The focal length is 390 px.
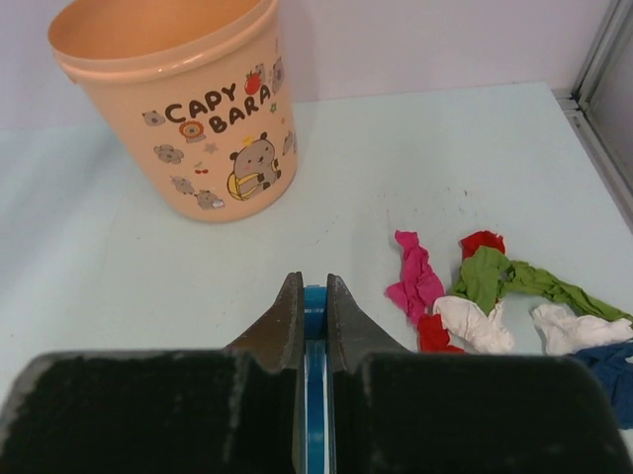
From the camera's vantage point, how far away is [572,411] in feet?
0.105

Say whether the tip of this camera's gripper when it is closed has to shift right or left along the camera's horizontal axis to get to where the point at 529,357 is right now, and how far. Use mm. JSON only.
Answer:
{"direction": "right", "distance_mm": 20}

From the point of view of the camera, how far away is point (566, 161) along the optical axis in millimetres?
516

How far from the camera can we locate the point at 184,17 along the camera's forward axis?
49.3 cm

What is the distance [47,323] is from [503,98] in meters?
0.716

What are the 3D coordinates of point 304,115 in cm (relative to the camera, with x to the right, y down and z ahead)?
(-2.8, -20.9, 64.5)

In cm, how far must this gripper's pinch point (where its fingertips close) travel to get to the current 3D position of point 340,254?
32.0

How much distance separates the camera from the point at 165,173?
1.435ft

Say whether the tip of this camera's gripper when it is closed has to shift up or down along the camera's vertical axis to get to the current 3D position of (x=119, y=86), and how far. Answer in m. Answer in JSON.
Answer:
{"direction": "up", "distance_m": 0.153}

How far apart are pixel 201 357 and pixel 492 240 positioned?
0.443 m

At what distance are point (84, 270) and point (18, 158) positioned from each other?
33.5 cm

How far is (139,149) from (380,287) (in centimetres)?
30.4

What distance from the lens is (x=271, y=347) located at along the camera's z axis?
0.265 ft

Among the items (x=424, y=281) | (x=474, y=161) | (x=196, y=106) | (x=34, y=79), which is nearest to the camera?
(x=196, y=106)

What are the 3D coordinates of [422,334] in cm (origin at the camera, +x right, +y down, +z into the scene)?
(10.2, 9.4, 38.5)

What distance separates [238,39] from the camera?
33.9cm

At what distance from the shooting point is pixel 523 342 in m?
0.380

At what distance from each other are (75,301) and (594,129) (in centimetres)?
76.9

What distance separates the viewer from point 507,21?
551 mm

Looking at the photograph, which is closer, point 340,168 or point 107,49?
point 107,49

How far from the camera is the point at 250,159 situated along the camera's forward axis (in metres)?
0.442

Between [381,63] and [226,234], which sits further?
[381,63]

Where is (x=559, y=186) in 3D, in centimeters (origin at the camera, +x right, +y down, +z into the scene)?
(30.6, -6.9, 49.2)

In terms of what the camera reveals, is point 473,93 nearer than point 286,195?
No

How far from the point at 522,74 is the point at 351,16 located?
293mm

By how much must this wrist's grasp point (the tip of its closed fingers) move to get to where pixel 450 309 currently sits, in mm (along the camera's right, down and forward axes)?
(131, 53, 238)

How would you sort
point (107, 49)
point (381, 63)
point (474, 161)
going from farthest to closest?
point (381, 63), point (474, 161), point (107, 49)
